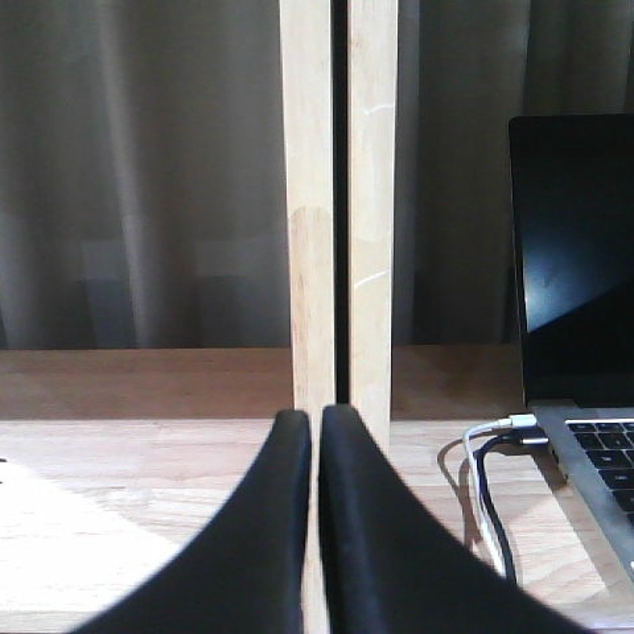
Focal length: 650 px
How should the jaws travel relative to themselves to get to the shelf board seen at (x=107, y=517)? 12.2 centimeters left, 20.3 centimeters down and 22.1 centimeters forward in the gripper frame.
